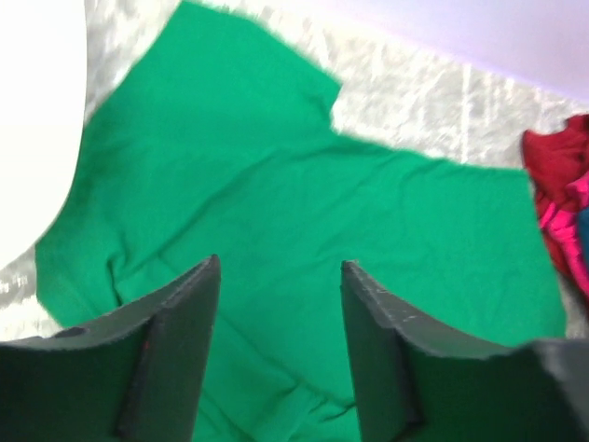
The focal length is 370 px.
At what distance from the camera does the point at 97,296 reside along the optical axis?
0.237 meters

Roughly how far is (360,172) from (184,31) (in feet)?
0.687

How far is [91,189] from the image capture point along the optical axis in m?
0.258

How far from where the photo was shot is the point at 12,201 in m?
0.178

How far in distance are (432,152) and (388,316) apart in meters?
0.390

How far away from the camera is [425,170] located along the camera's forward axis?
41.5 cm

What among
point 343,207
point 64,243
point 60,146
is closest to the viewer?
point 60,146

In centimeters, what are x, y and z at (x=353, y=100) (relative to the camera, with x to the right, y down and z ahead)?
(6.4, -13.1, 39.7)

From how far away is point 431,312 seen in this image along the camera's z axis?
381mm

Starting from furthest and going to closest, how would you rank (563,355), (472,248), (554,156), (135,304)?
(554,156) → (472,248) → (135,304) → (563,355)

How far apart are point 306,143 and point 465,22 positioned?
263 millimetres

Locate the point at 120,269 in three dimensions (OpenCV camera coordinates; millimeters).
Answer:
(-117, 32, 245)

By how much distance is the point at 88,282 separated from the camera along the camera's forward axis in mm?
233

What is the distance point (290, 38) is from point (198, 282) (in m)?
0.332

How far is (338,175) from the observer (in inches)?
14.26

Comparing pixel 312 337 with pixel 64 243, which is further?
pixel 312 337

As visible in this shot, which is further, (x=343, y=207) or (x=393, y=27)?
(x=393, y=27)

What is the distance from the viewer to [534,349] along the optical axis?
3.5 centimetres

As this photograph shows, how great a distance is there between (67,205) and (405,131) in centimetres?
34.7

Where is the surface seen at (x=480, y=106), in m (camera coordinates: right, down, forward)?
(0.254, -0.156, 0.496)

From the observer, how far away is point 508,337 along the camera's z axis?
1.394 feet

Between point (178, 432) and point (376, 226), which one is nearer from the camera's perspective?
point (178, 432)

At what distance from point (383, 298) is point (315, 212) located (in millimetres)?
243
